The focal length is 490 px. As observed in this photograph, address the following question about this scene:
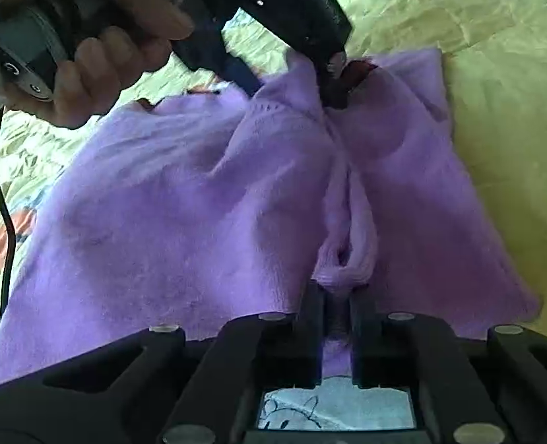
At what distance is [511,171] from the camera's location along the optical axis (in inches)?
7.91

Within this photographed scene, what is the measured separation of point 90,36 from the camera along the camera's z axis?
0.20 meters

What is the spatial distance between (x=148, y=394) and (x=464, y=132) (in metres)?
0.22

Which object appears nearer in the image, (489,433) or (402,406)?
(489,433)

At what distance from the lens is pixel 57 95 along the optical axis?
196 millimetres

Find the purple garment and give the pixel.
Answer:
(223, 197)

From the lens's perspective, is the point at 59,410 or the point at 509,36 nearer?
the point at 59,410

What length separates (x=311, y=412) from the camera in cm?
15.3

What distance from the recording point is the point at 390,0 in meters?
0.49

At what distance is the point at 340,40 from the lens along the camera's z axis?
25.7cm

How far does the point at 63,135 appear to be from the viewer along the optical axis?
583mm

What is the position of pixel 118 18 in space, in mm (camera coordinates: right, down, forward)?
(-74, -92, 207)

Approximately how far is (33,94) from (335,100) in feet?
0.56

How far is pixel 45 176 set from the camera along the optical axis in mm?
485

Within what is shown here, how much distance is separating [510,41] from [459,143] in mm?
132

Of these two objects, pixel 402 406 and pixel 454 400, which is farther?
pixel 402 406

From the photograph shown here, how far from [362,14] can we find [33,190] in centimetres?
39.1

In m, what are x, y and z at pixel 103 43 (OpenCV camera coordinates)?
(-0.078, -0.077, 0.202)
